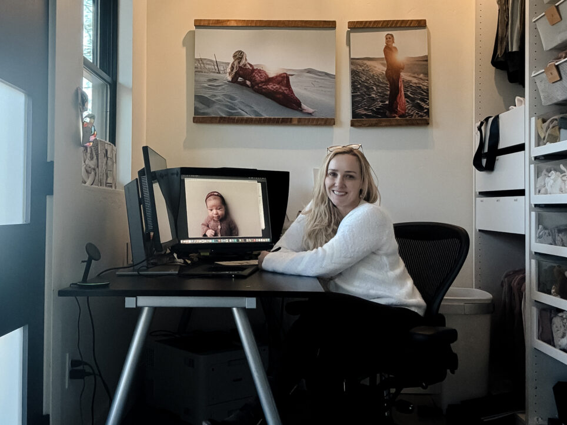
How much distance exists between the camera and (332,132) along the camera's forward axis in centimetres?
295

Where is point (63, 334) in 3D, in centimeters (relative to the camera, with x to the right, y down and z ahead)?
(-78, 44, 182)

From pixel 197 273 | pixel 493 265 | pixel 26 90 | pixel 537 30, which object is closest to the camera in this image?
pixel 26 90

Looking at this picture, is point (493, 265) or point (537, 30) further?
point (493, 265)

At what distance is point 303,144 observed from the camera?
295 cm

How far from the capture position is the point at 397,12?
296 cm

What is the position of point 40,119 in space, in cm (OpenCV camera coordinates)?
(-77, -30, 163)

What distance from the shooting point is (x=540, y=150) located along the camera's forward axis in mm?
2169

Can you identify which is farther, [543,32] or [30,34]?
[543,32]

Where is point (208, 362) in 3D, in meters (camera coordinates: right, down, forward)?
(-0.32, 0.64, 2.20)

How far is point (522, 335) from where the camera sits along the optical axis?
8.38 ft

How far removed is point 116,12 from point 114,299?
1.50 m

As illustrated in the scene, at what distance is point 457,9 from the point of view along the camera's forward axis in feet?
9.68

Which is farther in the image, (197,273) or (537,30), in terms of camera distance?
(537,30)

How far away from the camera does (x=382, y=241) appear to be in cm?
190

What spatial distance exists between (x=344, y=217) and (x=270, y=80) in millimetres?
1144

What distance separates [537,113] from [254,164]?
4.81ft

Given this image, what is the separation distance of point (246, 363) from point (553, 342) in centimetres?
131

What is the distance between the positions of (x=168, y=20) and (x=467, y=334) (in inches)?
92.7

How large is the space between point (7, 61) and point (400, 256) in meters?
1.67

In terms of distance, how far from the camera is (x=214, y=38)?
2925 mm

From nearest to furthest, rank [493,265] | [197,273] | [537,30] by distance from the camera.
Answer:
1. [197,273]
2. [537,30]
3. [493,265]

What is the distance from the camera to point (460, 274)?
296cm
